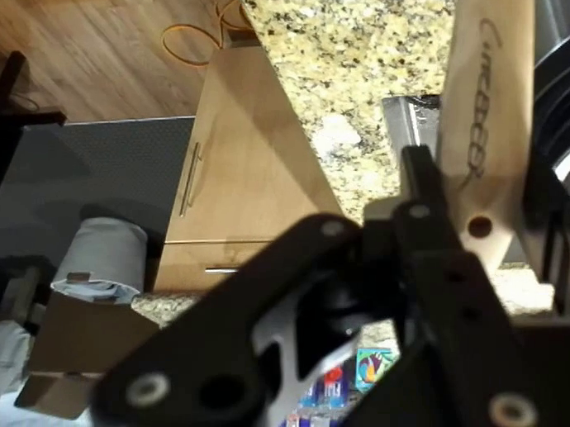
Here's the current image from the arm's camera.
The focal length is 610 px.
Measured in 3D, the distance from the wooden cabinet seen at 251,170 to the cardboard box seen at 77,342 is 247.2 cm.
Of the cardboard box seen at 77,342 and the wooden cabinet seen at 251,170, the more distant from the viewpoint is the cardboard box.
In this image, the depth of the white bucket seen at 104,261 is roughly 304.9 cm.
